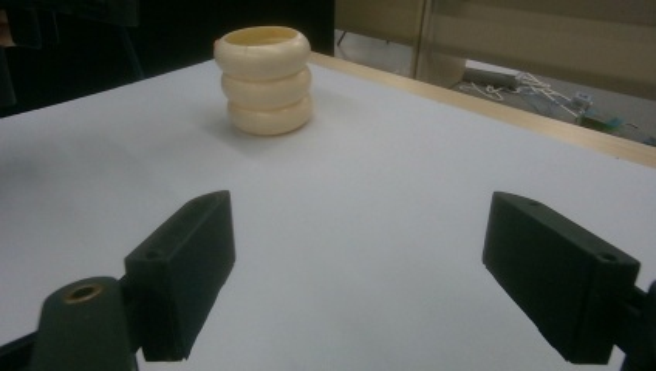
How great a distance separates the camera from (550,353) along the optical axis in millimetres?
188

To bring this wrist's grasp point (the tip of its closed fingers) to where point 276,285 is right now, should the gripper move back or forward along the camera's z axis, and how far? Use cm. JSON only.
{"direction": "forward", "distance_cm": 11.6}

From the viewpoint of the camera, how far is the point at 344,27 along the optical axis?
6.794 ft

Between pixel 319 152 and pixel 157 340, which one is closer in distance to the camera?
pixel 157 340

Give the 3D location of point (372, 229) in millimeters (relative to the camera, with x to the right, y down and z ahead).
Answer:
(36, 34, 267)

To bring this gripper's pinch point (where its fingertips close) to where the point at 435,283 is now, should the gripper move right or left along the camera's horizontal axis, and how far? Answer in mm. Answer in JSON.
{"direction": "right", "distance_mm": 65}

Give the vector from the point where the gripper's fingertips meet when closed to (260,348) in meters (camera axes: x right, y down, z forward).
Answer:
(-0.047, 0.086, 0.082)

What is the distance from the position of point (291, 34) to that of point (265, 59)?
0.258 ft

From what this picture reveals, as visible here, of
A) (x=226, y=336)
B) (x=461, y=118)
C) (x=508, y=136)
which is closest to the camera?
(x=226, y=336)

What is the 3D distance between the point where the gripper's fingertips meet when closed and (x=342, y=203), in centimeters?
17.9

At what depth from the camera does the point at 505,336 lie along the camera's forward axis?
0.646 ft

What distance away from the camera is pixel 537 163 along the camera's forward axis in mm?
333

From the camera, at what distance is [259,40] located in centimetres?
39.3

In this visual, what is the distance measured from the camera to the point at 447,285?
0.740 feet

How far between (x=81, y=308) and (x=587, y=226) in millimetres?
323

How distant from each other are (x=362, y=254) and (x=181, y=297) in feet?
0.618

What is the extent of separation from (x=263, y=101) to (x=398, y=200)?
172mm

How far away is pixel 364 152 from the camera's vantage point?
0.355 meters

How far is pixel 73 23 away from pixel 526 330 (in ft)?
3.184

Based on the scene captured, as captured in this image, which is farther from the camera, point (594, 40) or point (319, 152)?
point (594, 40)

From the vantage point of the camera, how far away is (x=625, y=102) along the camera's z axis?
70.95 inches

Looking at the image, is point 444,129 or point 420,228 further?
point 444,129

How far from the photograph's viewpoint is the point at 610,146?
39.0cm

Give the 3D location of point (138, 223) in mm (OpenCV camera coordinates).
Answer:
(-156, 30, 276)

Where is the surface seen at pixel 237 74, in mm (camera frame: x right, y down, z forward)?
(-91, -114, 342)

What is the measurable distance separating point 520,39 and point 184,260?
1.682m

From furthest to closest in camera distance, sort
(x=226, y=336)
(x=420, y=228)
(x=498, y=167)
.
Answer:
(x=498, y=167) → (x=420, y=228) → (x=226, y=336)
